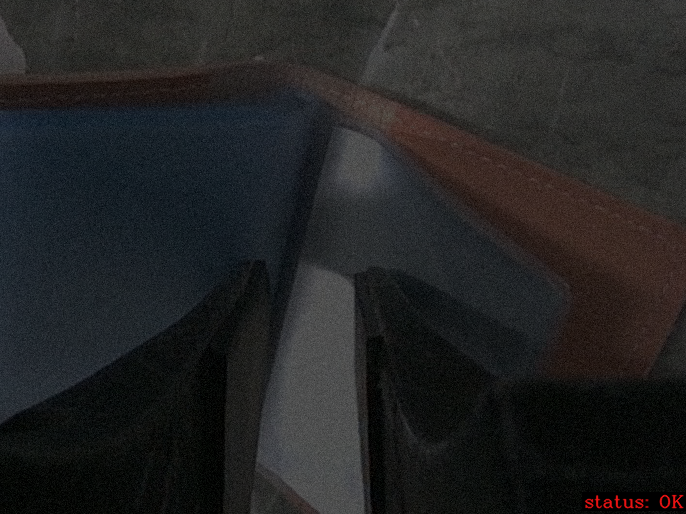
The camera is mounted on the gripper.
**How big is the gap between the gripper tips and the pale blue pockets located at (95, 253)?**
4.4cm

